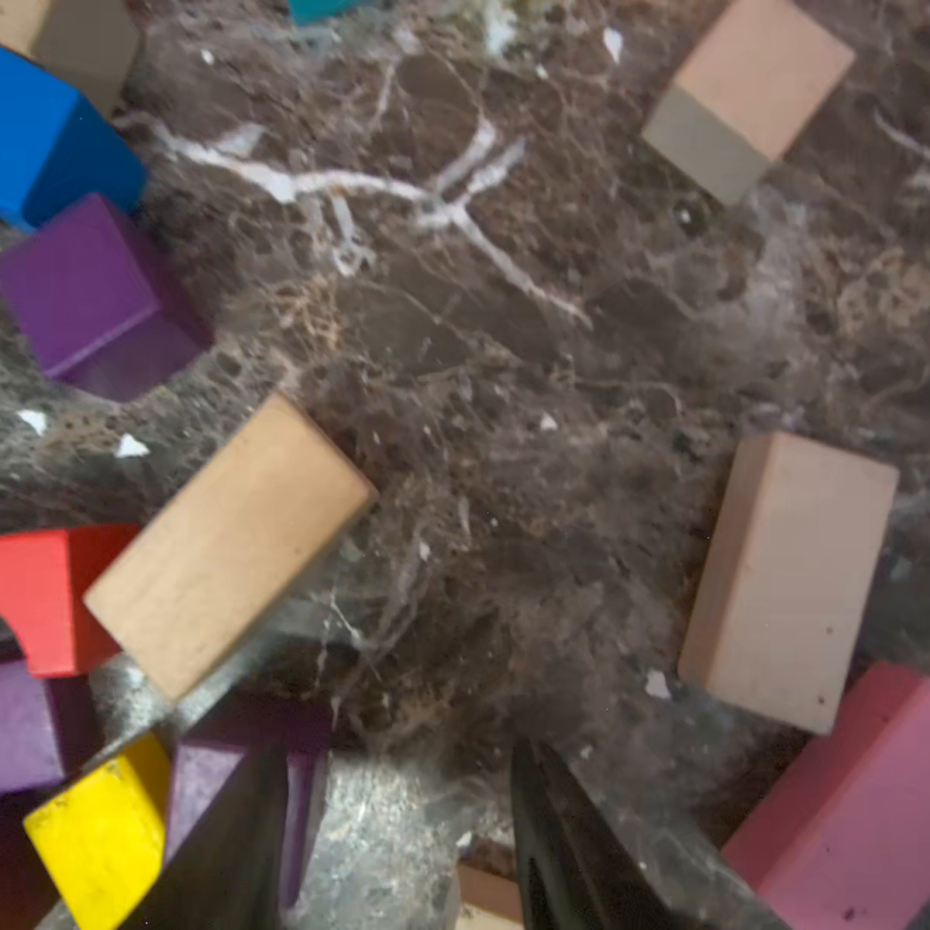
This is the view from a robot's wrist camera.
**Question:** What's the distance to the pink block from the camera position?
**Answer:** Close to 12 centimeters.

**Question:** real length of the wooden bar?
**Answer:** I make the wooden bar about 6 centimeters.

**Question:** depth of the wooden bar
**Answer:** Depth: 12 centimeters.

